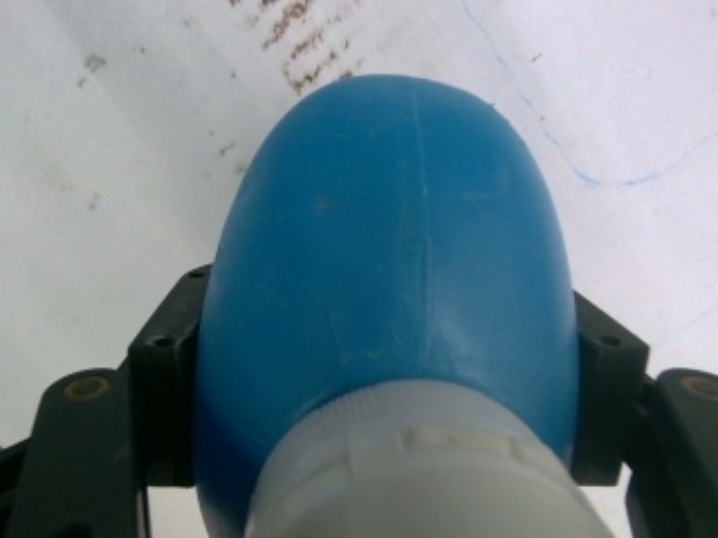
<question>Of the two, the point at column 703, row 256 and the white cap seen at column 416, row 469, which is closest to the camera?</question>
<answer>the white cap seen at column 416, row 469</answer>
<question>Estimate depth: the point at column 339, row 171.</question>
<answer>~7.7 cm</answer>
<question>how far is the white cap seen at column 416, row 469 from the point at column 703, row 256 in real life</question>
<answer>~24.4 cm</answer>
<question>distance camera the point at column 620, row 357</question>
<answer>~8.4 cm</answer>
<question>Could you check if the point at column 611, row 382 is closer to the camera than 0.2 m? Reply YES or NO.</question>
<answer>YES</answer>
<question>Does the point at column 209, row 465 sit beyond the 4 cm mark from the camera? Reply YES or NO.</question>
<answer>YES</answer>
